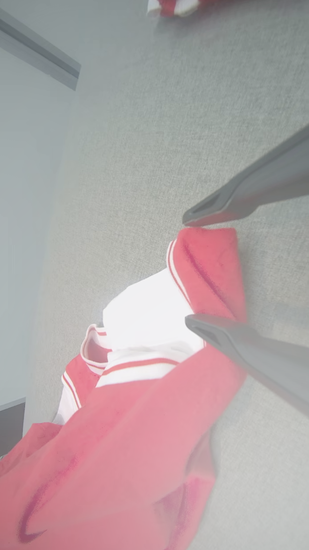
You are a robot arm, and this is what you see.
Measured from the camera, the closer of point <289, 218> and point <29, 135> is point <289, 218>.
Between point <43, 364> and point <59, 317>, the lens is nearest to point <59, 317>.
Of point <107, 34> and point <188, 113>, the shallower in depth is point <188, 113>.
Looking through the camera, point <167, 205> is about 165 millimeters away.
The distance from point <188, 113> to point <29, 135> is 511 millimeters.
